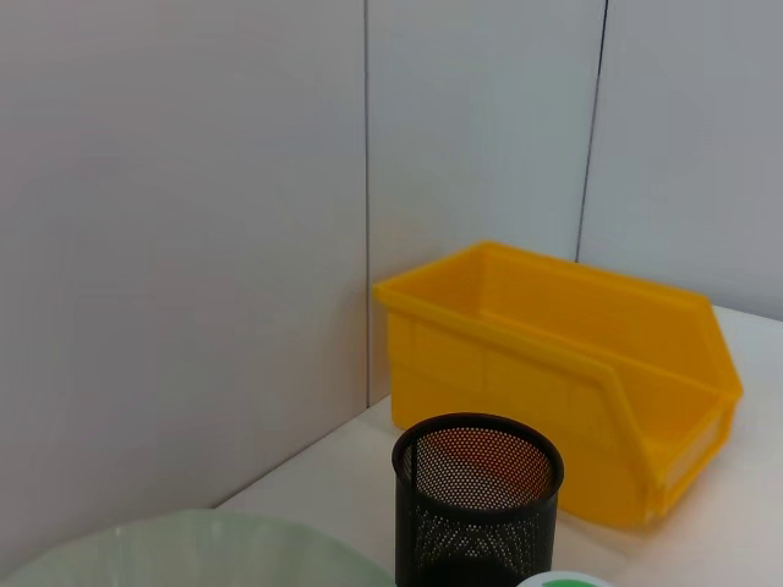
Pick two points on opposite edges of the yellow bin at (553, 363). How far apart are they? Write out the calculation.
True size ~ 23.7 cm
Edge pixels: (388, 342), (728, 429)
Size in pixels = sqrt((728 - 388)**2 + (429 - 342)**2) = 351 px
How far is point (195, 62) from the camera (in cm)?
39.8
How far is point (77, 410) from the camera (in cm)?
39.5
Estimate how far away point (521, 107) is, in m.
0.693
